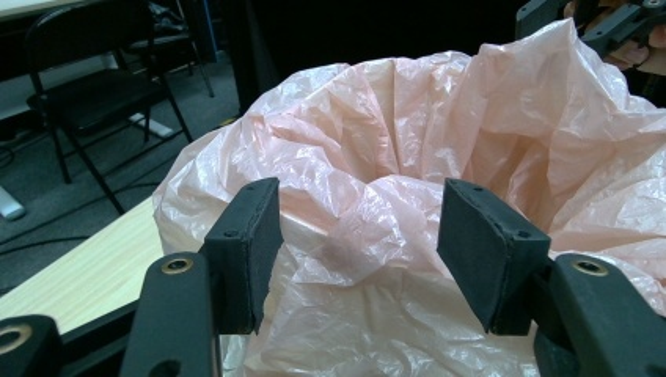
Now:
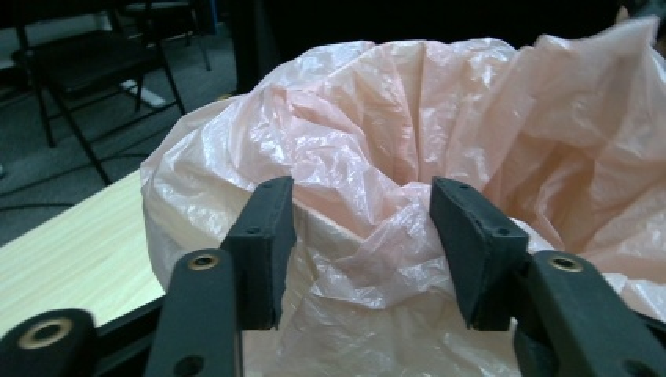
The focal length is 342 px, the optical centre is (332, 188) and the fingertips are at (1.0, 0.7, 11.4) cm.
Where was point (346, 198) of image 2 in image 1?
[314, 197]
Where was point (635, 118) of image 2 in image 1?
[571, 104]
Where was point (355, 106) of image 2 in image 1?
[332, 122]
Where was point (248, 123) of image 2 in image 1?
[232, 148]
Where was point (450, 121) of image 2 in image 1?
[422, 128]
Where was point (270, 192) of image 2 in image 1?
[254, 194]
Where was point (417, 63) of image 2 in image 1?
[388, 79]
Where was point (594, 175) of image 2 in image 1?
[549, 161]
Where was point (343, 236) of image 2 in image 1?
[313, 231]
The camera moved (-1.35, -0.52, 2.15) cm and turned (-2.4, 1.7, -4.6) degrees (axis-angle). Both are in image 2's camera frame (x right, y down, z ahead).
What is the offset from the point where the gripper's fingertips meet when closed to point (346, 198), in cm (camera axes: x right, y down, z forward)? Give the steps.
Same point in image 1: (314, 197)
Lens distortion: small
Corrected for the turn = (314, 197) rotated by (2.4, -1.7, 4.6) degrees = (304, 181)
Shift in x = 304 − 346 = -42 px
Pixels from centre = 304 − 332 = -28 px
Depth = (focal length × move right − pixels from centre × move ahead) ÷ shift = (342 × (-1.35) − (-28) × 2.15) ÷ (-42) = (-461.7 − (-60.2)) ÷ (-42) = -401.5 ÷ (-42) = 9.6 cm
Right of the camera = (x − centre x) × depth ÷ focal length = (346 − 332) × 9.6 ÷ 342 = 0.4 cm
Down from the camera = (y − centre y) × depth ÷ focal length = (198 − 188) × 9.6 ÷ 342 = 0.3 cm
From the fingertips = (right, down, depth) − fingertips = (0.4, 0.3, 9.6) − (1.0, 0.7, 11.4) = (-0.6, -0.4, -1.8) cm
If I closed now, would that point be between the fingertips? yes
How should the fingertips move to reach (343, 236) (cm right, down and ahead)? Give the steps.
Same point in image 1: (313, 231)
Lens distortion: small
Corrected for the turn = (313, 231) rotated by (2.4, -1.7, 4.6) degrees = (300, 215)
Shift in x = 300 − 343 = -43 px
Pixels from centre = 300 − 332 = -32 px
Depth = (focal length × move right − pixels from centre × move ahead) ÷ shift = (342 × (-1.35) − (-32) × 2.15) ÷ (-43) = (-461.7 − (-68.8)) ÷ (-43) = -392.9 ÷ (-43) = 9.1 cm
Right of the camera = (x − centre x) × depth ÷ focal length = (343 − 332) × 9.1 ÷ 342 = 0.3 cm
Down from the camera = (y − centre y) × depth ÷ focal length = (236 − 188) × 9.1 ÷ 342 = 1.3 cm
From the fingertips = (right, down, depth) − fingertips = (0.3, 1.3, 9.1) − (1.0, 0.7, 11.4) = (-0.7, 0.6, -2.3) cm
If I closed now, would that point be between the fingertips? yes
